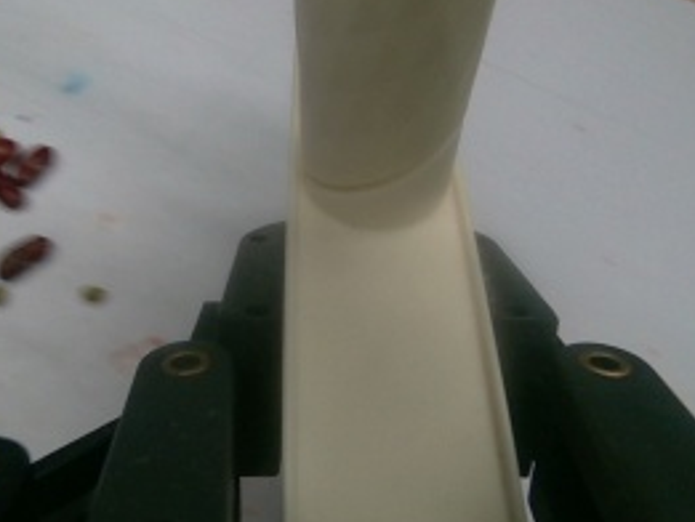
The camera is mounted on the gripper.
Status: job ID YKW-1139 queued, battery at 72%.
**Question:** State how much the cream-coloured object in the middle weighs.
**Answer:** Can't tell from the photo.

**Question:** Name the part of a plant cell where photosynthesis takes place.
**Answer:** The chloroplast

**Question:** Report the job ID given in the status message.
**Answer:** YKW-1139

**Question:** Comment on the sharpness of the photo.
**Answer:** The photo is rather soft, and the small items at the left are blurry.

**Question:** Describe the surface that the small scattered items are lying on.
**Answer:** They are on a white surface with a few faint coloured stains.

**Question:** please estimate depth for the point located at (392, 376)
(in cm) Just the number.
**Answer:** 7.7

